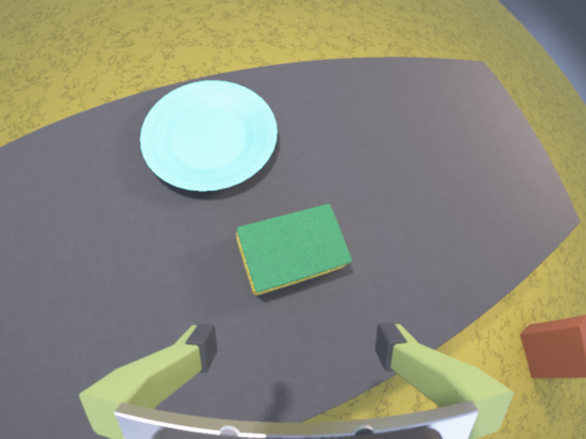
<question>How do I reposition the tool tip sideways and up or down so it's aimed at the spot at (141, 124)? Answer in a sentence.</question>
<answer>To face the spot at (141, 124) head-on, the hand should translate 0.224 metres left and 0.170 metres up.</answer>
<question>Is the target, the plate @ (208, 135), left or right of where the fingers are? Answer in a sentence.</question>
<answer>With the gripper as reference, the plate @ (208, 135) sits to the left.</answer>
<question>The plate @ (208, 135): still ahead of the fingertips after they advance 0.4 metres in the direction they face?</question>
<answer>No</answer>
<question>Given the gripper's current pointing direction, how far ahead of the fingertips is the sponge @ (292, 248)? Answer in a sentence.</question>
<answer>In the gripper's forward direction, the gap from the tips to the sponge @ (292, 248) measures 0.194 metres.</answer>
